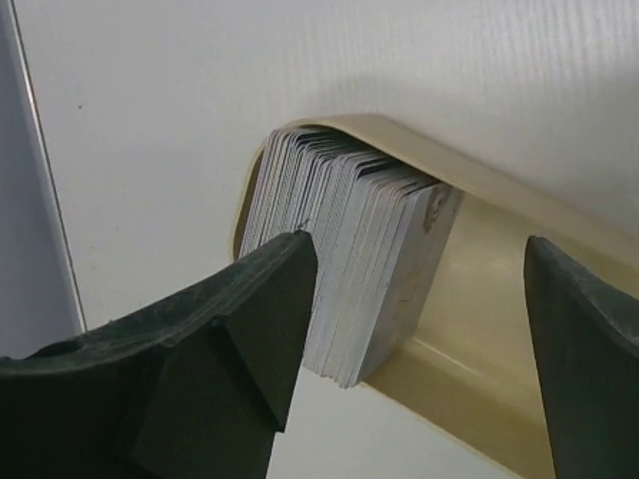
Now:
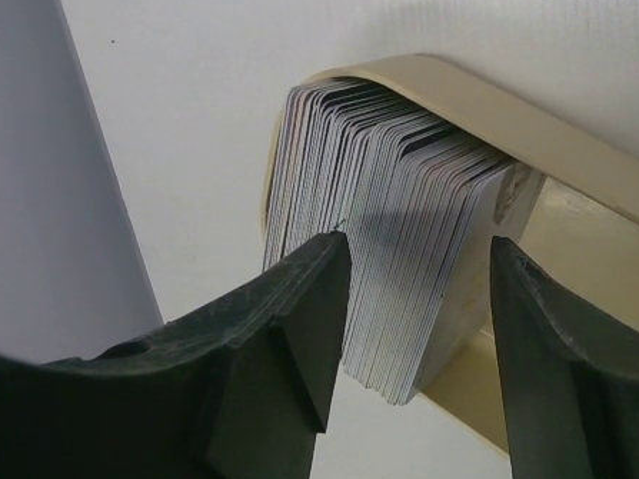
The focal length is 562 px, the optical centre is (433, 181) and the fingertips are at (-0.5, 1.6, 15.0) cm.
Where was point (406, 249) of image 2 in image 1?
[358, 251]
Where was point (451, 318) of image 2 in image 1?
[391, 312]
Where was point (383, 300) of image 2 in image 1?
[338, 298]
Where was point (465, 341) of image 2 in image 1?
[403, 333]
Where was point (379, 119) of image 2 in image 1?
[340, 153]
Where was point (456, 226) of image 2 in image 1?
[397, 231]
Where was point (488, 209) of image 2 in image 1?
[420, 218]
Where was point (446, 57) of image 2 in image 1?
[382, 116]
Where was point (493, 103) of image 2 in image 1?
[421, 146]
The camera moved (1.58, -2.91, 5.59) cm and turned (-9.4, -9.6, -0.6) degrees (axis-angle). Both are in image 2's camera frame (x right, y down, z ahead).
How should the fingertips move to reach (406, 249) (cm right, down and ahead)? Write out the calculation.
In image 1: (358, 251)
Lens distortion: small
Corrected for the turn = (358, 251) rotated by (9.4, 9.6, 0.6) degrees = (453, 158)
Shift in y = 158 - 249 = -91 px
Pixels from centre = 158 - 181 = -23 px
Depth = (focal length * move down - pixels from centre * move ahead) / shift = (562 * (-2.91) - (-23) * 5.59) / (-91) = (-1635.42 - (-128.57)) / (-91) = -1506.85 / (-91) = 16.6 cm
Right of the camera = (x - centre x) * depth / focal length = (406 - 433) * 16.6 / 562 = -0.8 cm
Down from the camera = (y - centre y) * depth / focal length = (249 - 181) * 16.6 / 562 = 2.0 cm
From the fingertips = (right, down, depth) - fingertips = (-0.8, 2.0, 16.6) - (-0.5, 1.6, 15.0) = (-0.3, 0.4, 1.6) cm
Between the fingers? maybe
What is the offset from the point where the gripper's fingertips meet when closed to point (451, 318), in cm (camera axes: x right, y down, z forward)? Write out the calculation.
In image 1: (391, 312)
Lens distortion: small
Corrected for the turn = (391, 312) rotated by (9.4, 9.6, 0.6) degrees = (485, 218)
Shift in y = 218 - 318 = -100 px
Pixels from centre = 218 - 181 = 37 px
Depth = (focal length * move down - pixels from centre * move ahead) / shift = (562 * (-2.91) - 37 * 5.59) / (-100) = (-1635.42 - 206.83) / (-100) = -1842.25 / (-100) = 18.4 cm
Right of the camera = (x - centre x) * depth / focal length = (451 - 433) * 18.4 / 562 = 0.6 cm
Down from the camera = (y - centre y) * depth / focal length = (318 - 181) * 18.4 / 562 = 4.5 cm
From the fingertips = (right, down, depth) - fingertips = (0.6, 4.5, 18.4) - (-0.5, 1.6, 15.0) = (1.1, 2.9, 3.4) cm
Between the fingers? no
